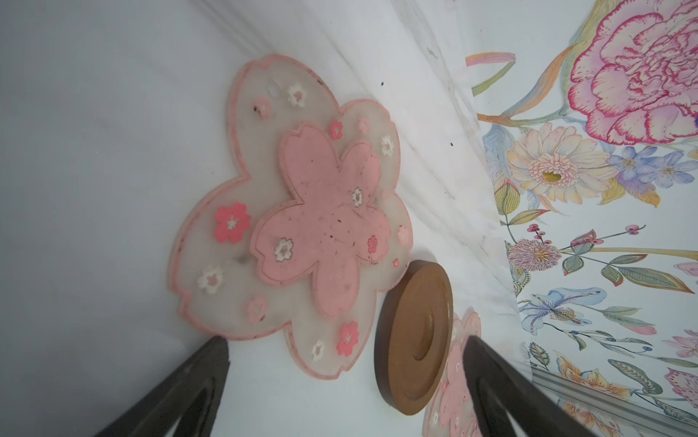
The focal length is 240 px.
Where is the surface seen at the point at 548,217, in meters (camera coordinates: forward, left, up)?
(0.414, -0.345, -0.008)

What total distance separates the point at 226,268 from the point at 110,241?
36 millimetres

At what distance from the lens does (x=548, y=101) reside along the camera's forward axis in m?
0.31

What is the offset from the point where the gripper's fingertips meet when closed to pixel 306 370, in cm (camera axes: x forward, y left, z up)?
(3.2, 1.9, -2.5)

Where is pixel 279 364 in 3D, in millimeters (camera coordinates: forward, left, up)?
(115, 31, -67)

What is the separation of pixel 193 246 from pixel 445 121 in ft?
0.80

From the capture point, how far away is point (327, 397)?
0.14m

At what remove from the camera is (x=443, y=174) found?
246 millimetres

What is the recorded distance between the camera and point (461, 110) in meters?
0.28

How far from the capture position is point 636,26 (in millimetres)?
241

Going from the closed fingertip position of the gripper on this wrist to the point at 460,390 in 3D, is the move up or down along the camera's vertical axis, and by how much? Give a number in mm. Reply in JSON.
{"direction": "down", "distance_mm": 140}

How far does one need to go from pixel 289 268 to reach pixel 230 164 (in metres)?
0.05

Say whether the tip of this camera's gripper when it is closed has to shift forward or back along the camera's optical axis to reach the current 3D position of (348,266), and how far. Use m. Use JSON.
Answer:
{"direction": "forward", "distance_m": 0.053}

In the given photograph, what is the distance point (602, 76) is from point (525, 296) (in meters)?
0.45

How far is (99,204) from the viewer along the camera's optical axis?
0.07 m

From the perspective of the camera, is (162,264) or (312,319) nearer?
(162,264)

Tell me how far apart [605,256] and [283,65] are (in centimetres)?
57.0

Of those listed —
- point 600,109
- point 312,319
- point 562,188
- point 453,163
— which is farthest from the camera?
point 562,188

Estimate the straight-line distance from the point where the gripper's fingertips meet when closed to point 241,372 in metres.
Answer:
0.04

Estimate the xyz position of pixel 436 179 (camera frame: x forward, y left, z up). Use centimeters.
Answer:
(23.4, -8.7, 3.0)

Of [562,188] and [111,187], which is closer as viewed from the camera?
[111,187]

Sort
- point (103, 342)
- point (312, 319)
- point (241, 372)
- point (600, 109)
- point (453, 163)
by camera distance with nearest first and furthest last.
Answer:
point (103, 342) → point (241, 372) → point (312, 319) → point (453, 163) → point (600, 109)

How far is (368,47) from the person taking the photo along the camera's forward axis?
0.16 m

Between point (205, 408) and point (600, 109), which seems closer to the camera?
point (205, 408)

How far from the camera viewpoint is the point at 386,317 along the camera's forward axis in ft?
0.55

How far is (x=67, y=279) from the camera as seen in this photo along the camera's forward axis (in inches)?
2.67

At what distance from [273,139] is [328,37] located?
0.221 ft
